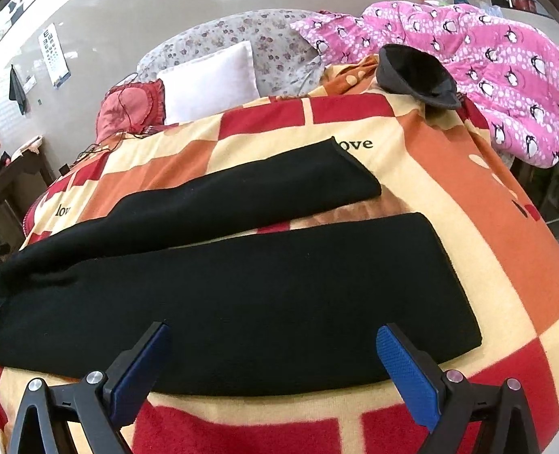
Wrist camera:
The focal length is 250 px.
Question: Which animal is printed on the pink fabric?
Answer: Penguins

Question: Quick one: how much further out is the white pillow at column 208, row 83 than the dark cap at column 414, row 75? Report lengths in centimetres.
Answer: about 33.9 centimeters

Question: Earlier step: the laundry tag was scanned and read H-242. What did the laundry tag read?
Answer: It read H-242.

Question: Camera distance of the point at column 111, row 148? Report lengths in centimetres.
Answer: about 73.6 centimeters

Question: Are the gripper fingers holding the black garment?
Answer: No, the gripper fingers are open and not holding it.

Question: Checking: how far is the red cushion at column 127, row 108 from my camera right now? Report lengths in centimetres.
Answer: about 79.1 centimeters

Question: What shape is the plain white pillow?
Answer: The plain white pillow is roughly square.

